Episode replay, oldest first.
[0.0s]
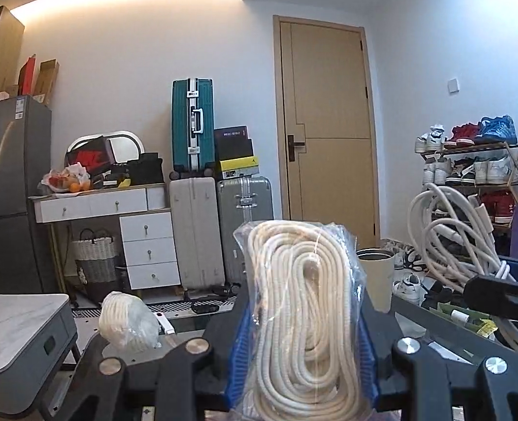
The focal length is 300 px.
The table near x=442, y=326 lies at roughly 0.4 meters from the camera.
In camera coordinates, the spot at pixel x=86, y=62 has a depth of 1.9 meters.
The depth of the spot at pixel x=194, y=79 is 1.8 meters.
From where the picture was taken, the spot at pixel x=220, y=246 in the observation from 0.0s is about 1.9 meters away.
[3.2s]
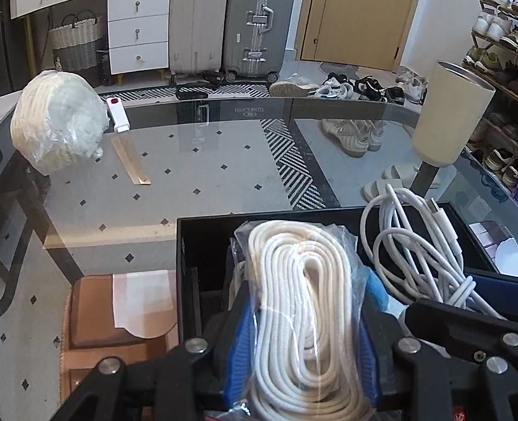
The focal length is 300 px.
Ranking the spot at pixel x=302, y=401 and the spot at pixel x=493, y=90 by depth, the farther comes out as the spot at pixel x=493, y=90.
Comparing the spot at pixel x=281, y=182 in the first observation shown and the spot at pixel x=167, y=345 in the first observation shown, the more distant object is the spot at pixel x=281, y=182 in the first observation shown.
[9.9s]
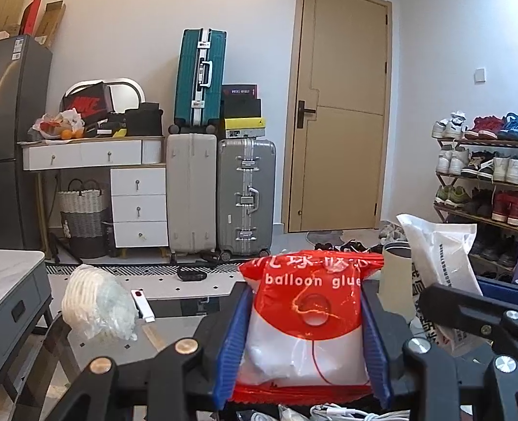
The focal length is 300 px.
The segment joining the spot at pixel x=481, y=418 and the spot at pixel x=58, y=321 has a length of 0.5 meters.
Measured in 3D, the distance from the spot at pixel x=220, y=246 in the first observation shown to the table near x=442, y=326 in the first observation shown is 1.5 meters.
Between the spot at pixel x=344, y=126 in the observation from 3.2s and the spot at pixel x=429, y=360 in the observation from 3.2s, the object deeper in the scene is the spot at pixel x=344, y=126 in the observation from 3.2s.
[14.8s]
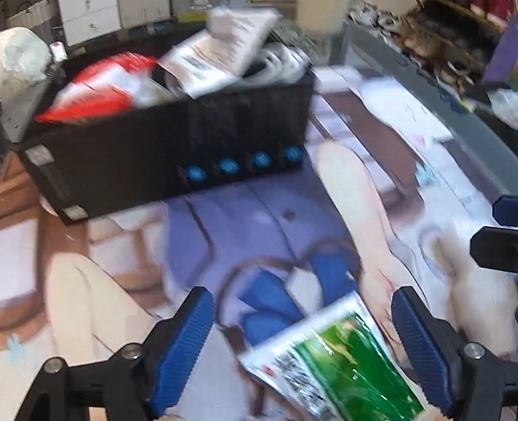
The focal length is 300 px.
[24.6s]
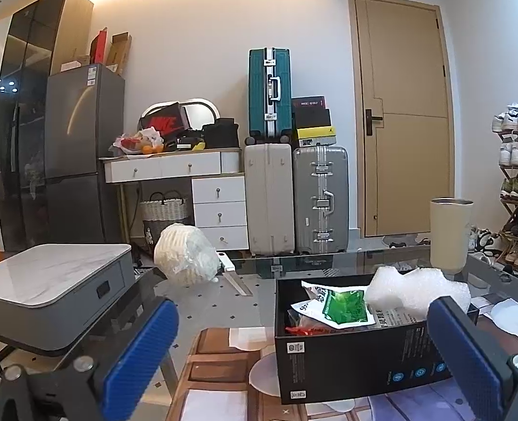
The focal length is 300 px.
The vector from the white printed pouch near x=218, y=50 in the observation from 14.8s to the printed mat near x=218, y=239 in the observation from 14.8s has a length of 0.1 meters.
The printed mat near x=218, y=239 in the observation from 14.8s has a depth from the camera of 0.2 meters.
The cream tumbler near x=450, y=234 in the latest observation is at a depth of 0.4 meters.
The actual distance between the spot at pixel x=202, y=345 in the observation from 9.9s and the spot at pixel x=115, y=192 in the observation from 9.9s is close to 1.7 meters.
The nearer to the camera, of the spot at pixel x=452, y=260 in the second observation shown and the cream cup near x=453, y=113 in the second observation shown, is the spot at pixel x=452, y=260 in the second observation shown.
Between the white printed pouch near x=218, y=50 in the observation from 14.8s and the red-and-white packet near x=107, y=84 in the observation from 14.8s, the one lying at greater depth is the white printed pouch.
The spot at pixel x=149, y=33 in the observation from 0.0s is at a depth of 2.0 meters.
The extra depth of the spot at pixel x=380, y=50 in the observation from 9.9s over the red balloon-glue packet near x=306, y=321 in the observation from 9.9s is 2.1 meters.
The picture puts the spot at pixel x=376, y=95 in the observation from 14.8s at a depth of 0.3 meters.
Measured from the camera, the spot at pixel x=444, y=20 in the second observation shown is 1.5 meters away.
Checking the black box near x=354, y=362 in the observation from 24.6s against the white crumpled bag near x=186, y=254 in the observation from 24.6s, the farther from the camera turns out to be the white crumpled bag.
